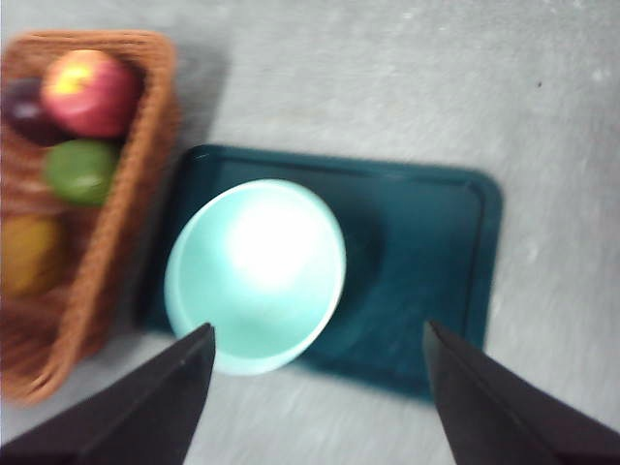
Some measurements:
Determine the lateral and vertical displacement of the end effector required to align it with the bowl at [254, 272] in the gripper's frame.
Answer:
left by 1.9 in / down by 3.1 in
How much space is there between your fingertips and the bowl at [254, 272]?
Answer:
8.6 in
